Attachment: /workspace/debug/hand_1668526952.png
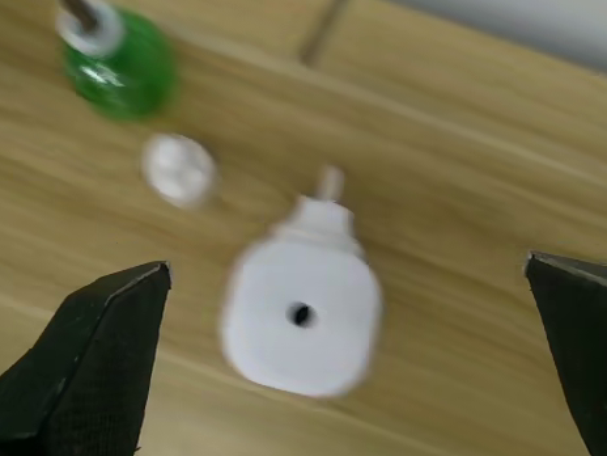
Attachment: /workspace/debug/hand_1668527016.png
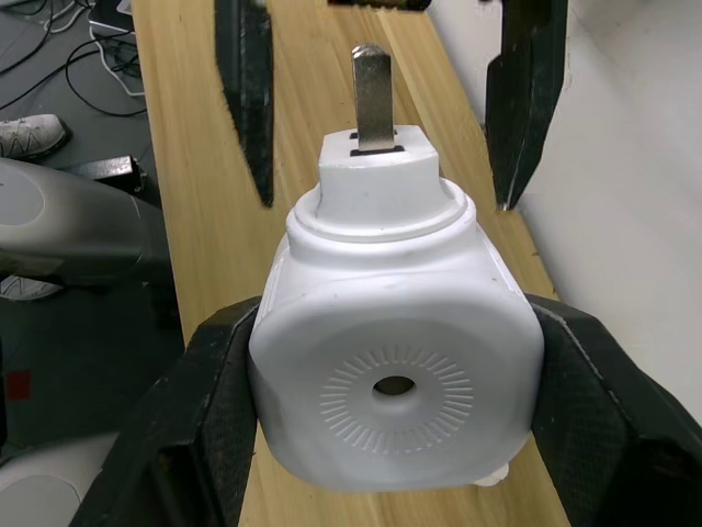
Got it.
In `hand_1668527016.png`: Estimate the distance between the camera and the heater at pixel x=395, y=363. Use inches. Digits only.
3.0

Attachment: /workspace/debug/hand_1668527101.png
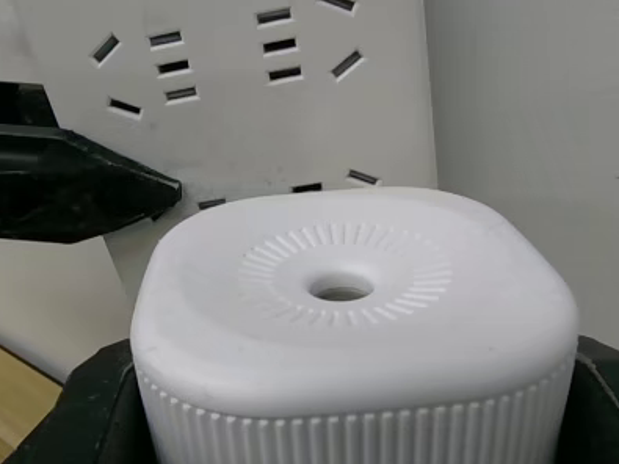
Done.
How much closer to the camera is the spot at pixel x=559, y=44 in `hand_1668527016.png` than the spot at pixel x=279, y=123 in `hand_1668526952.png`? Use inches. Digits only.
4.7

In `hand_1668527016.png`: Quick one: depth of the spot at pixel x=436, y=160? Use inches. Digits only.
3.1

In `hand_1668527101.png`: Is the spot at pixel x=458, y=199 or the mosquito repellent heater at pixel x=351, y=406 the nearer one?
mosquito repellent heater at pixel x=351, y=406

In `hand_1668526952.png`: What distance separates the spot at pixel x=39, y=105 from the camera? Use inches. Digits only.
8.6

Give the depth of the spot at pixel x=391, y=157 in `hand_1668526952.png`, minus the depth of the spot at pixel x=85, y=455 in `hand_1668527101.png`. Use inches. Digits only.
6.3

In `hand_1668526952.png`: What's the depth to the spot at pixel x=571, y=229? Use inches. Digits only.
8.8

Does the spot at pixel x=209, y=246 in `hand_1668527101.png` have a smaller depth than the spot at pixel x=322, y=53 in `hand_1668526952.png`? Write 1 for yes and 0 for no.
1

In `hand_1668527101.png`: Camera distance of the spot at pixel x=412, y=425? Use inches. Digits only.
2.5

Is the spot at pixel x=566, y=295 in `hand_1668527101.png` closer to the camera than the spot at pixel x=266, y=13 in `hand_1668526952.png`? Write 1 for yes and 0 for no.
1

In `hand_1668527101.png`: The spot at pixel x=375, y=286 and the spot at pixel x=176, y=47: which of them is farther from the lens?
spot at pixel x=176, y=47

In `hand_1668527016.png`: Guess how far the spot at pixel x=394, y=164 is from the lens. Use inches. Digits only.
2.9

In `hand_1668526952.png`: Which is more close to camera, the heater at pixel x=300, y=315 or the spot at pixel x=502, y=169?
heater at pixel x=300, y=315

